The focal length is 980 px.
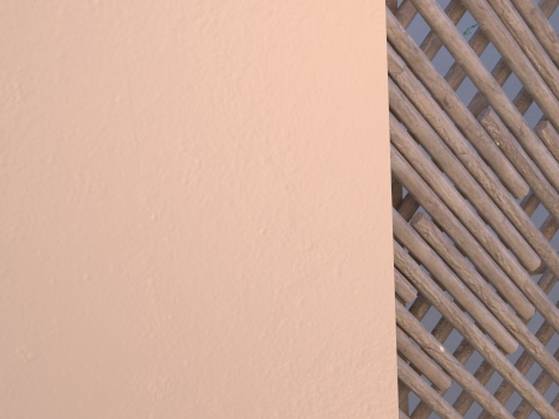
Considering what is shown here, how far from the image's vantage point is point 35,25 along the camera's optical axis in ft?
0.92

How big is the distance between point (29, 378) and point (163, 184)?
0.22 feet

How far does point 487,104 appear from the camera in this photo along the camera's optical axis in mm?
2126

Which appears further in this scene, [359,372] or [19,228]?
[359,372]

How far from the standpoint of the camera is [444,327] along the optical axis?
6.92 ft

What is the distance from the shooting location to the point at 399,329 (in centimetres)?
199

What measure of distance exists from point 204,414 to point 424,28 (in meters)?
3.47

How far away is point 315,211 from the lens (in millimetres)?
311

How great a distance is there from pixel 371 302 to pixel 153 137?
3.3 inches

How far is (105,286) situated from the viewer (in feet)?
0.95

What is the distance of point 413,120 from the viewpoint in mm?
1973

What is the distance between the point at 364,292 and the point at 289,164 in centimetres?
5

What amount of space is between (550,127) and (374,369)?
74.1 inches

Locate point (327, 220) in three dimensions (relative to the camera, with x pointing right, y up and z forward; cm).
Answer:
(1, 0, 31)

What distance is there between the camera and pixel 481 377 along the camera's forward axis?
2.16 m

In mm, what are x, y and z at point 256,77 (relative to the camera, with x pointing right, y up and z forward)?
(-6, 34, 302)

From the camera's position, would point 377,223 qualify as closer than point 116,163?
No

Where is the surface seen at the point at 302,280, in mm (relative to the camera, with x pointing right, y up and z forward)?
(7, -21, 310)

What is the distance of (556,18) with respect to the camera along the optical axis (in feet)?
12.6

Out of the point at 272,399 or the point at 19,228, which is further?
the point at 272,399

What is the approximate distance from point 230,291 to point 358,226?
0.15ft
